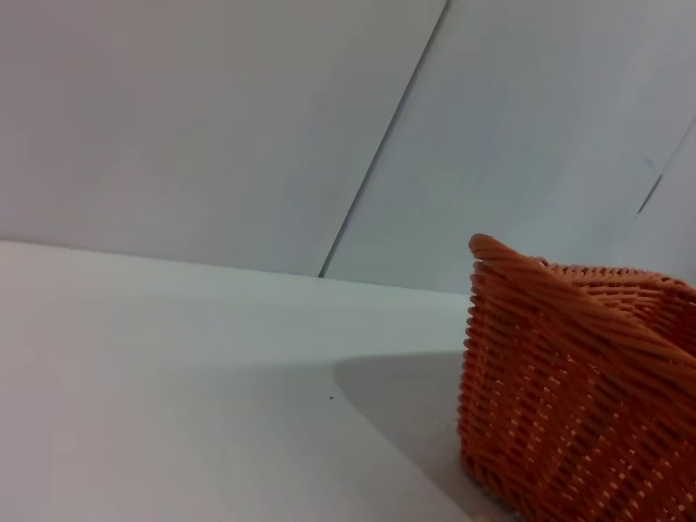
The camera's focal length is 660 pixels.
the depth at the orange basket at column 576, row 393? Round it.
0.23 m
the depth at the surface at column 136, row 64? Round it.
0.31 m
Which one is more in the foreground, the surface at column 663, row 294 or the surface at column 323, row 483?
the surface at column 323, row 483
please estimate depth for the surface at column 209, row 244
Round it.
0.38 m
